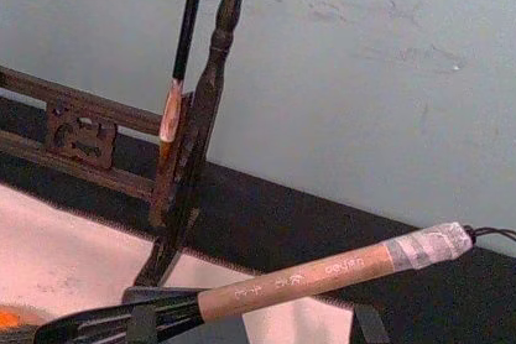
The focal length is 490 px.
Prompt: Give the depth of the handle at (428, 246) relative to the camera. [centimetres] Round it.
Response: 19

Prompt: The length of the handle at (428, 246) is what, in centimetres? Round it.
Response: 11

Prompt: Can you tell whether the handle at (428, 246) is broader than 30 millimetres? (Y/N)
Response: N

